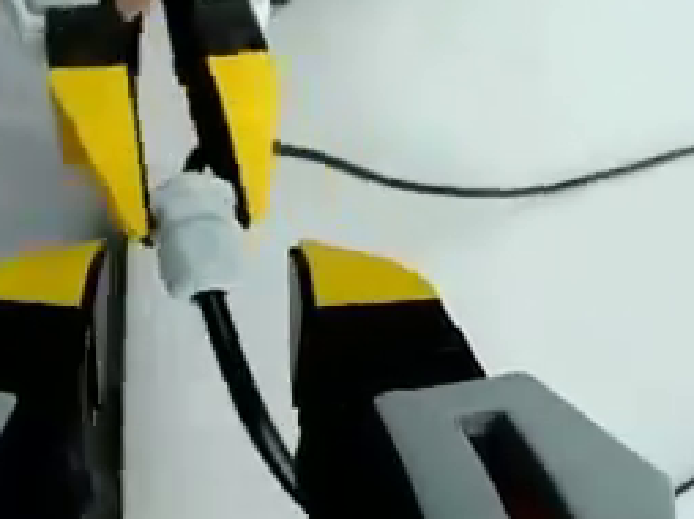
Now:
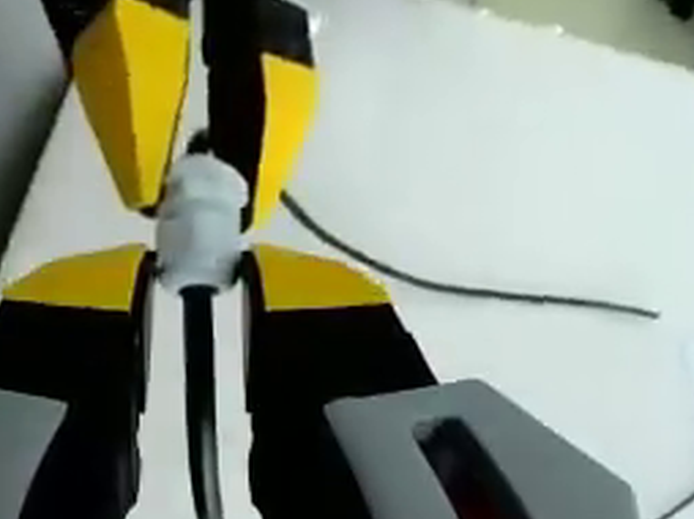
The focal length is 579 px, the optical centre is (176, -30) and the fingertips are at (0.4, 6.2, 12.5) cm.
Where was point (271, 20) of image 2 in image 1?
[210, 22]
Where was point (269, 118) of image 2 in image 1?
[230, 117]
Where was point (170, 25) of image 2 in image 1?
[102, 75]
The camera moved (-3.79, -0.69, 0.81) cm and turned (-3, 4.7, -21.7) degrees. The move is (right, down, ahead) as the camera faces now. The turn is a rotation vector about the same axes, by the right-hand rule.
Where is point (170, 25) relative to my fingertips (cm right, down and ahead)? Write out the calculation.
Same point in image 1: (102, 75)
Lens distortion: small
Corrected for the turn = (102, 75) rotated by (3, -4.7, 21.7) degrees = (26, 2)
Parallax in x = 26 - 170 = -144 px
Pixels from centre = 26 - 176 = -150 px
Depth = (focal length · move right - pixels from centre · move ahead) / parallax = (579 · (-3.79) - (-150) · 0.81) / (-144) = (-2194.41 - (-121.5)) / (-144) = -2072.91 / (-144) = 14.4 cm
Right of the camera = (x - centre x) · depth / focal length = (170 - 176) · 14.4 / 579 = -0.1 cm
Down from the camera = (y - centre y) · depth / focal length = (25 - (-30)) · 14.4 / 579 = 1.4 cm
From the fingertips = (right, down, depth) - fingertips = (-0.1, 1.4, 14.4) - (0.4, 6.2, 12.5) = (-0.5, -4.8, 1.9) cm
Is that point where the fingertips would close? no
